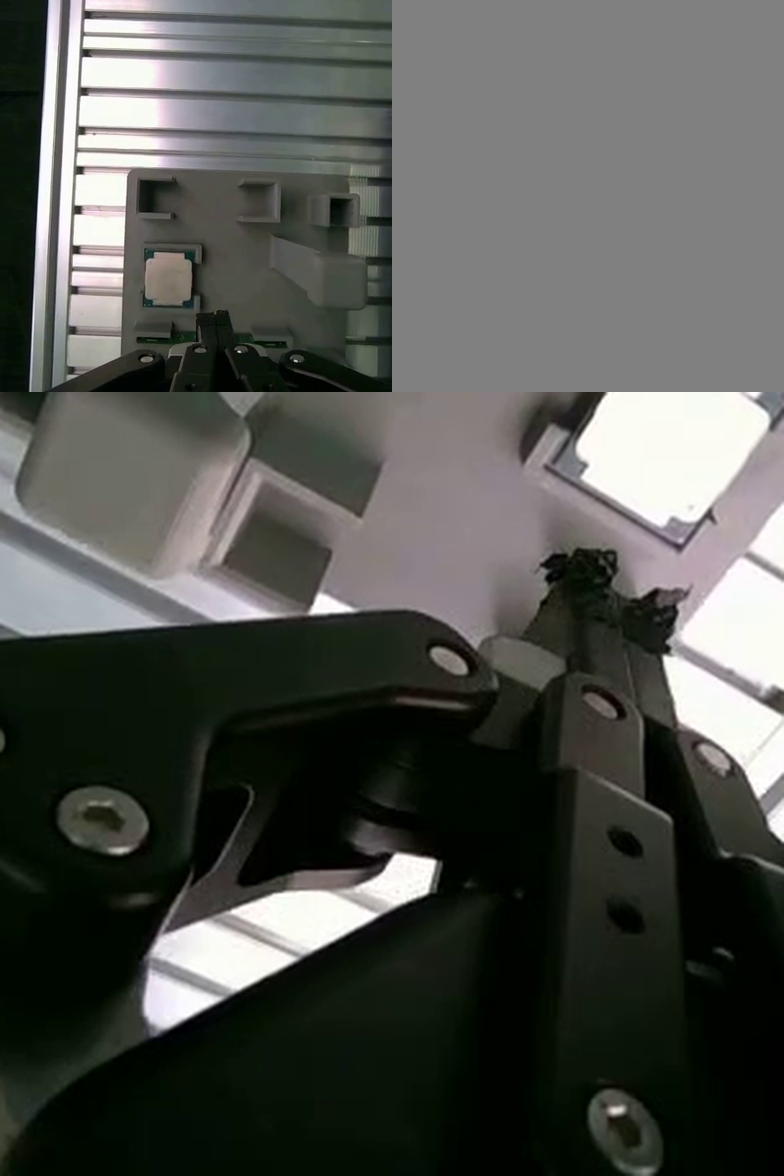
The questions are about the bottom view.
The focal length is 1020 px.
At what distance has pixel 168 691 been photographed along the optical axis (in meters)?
0.09

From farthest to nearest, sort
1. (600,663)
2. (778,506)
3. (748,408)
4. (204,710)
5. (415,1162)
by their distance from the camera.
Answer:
1. (778,506)
2. (748,408)
3. (600,663)
4. (204,710)
5. (415,1162)

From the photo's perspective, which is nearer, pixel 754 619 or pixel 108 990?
pixel 108 990

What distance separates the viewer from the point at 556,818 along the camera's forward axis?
92 millimetres

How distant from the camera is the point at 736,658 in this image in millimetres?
330

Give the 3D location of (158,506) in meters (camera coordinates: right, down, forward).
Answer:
(-0.037, -0.044, 0.165)

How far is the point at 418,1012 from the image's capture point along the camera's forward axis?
7.6 cm

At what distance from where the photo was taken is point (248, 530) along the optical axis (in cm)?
30.2

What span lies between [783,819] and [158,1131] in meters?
0.34

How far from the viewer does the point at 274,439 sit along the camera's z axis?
0.918 feet

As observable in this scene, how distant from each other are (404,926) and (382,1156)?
0.86 inches

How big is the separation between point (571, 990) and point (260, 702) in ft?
0.13

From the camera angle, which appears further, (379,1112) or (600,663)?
(600,663)

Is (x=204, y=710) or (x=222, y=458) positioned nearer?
(x=204, y=710)

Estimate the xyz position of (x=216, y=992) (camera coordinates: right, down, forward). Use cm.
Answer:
(-7.3, 8.8, 45.3)

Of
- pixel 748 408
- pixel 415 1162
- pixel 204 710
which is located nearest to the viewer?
pixel 415 1162

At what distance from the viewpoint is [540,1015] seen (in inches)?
2.79

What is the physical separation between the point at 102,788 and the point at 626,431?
22.9cm

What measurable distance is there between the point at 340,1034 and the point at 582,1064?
1.7cm

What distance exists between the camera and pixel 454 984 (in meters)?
0.08

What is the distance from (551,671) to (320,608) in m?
0.21

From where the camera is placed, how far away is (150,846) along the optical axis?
0.253ft

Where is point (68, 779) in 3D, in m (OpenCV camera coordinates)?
(-0.024, -0.001, 0.079)
